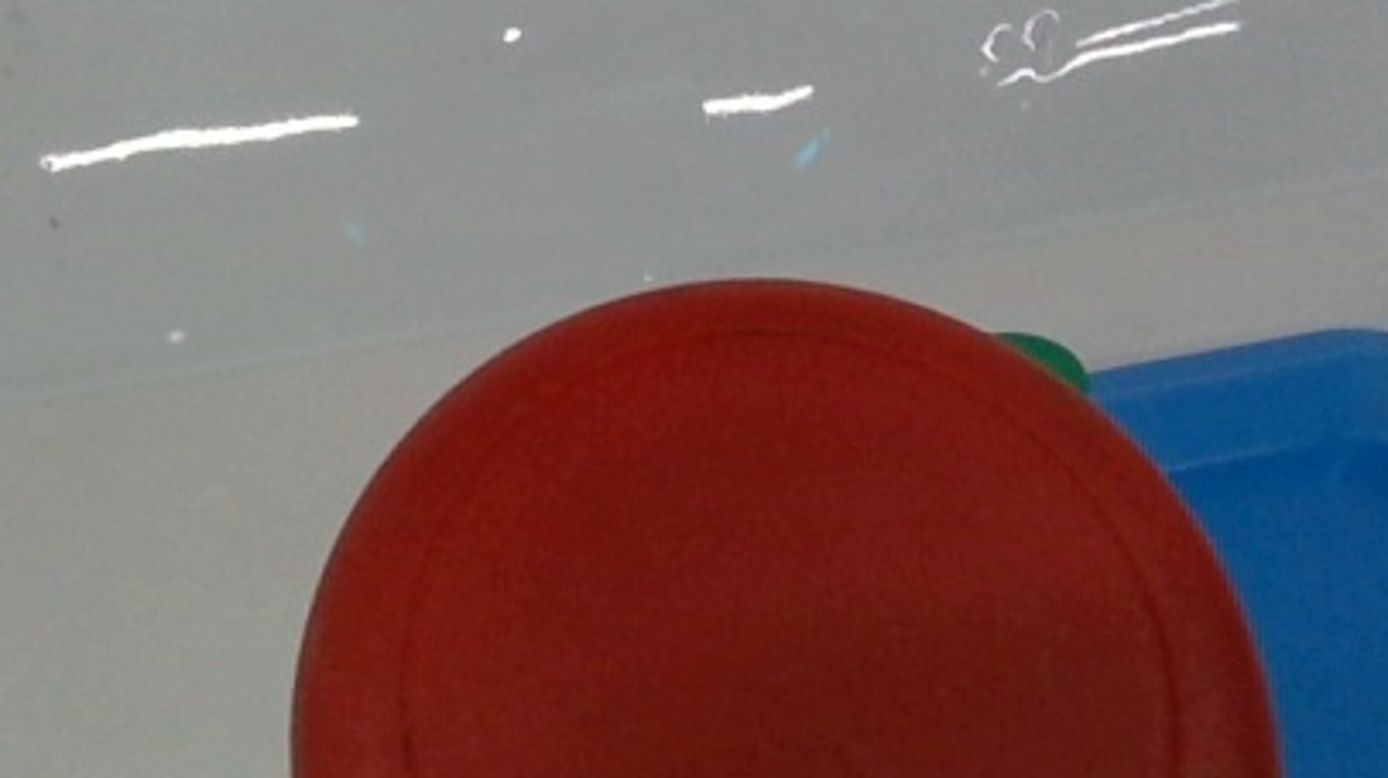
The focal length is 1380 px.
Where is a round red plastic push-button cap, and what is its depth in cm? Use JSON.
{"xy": [786, 714], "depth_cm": 6.4}
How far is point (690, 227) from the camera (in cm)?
59.0
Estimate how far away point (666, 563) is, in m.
0.065
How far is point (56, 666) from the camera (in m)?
0.436
